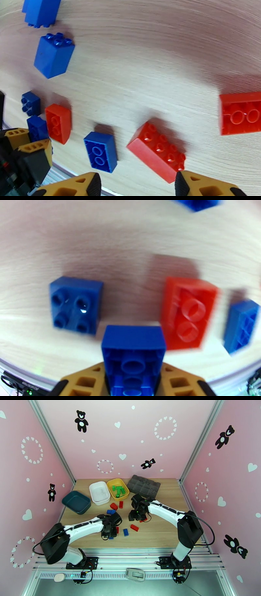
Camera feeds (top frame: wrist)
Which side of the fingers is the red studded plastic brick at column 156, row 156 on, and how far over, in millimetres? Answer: 17 to the right
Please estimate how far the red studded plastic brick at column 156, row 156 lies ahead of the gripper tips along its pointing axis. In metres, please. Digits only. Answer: 0.05
